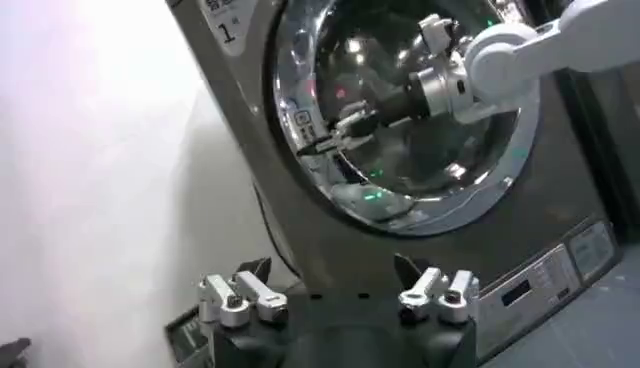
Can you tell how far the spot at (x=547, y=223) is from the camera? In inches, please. 26.9 inches, roughly.
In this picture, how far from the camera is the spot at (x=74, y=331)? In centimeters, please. Close to 110.4 centimeters.
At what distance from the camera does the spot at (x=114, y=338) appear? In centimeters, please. Approximately 112.9 centimeters.
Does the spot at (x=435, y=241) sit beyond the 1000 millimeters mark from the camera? No
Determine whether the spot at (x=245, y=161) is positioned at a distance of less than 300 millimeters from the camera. No
